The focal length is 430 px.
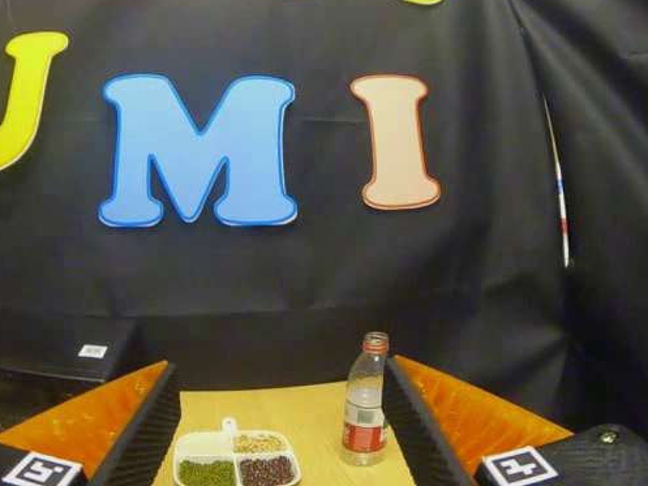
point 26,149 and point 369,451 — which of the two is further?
point 26,149

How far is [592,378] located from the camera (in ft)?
2.577

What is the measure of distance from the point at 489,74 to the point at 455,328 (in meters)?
0.626

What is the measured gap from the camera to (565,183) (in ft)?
2.751

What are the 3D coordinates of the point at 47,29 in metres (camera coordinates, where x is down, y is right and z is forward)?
(-0.425, -0.490, 0.531)

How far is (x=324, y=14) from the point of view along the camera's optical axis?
70.5cm

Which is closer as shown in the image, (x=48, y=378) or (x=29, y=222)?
(x=48, y=378)

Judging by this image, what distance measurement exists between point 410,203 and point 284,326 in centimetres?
33.2

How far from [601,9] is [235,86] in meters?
0.863

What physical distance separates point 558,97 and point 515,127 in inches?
6.04

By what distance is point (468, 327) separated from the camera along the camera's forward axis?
0.809m

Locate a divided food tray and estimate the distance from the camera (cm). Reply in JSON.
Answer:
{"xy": [237, 463], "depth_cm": 44.5}

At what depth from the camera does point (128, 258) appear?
0.599 metres

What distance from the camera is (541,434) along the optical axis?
9.2 cm

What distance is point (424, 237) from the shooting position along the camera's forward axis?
769mm

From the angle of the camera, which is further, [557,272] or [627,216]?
[557,272]

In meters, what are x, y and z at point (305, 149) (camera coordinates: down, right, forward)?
(-0.179, -0.029, 0.690)

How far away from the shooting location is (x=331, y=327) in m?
0.712
